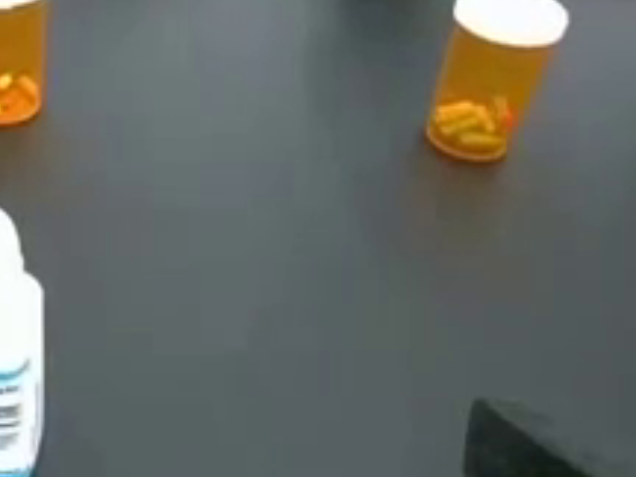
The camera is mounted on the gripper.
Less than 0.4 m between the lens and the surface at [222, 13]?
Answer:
nope
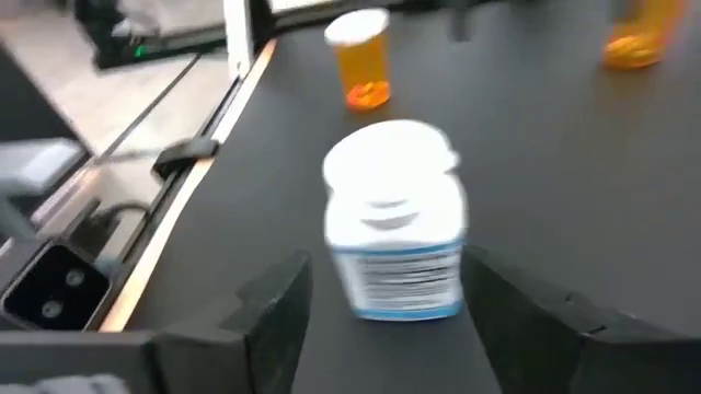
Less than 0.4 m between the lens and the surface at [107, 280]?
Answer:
yep
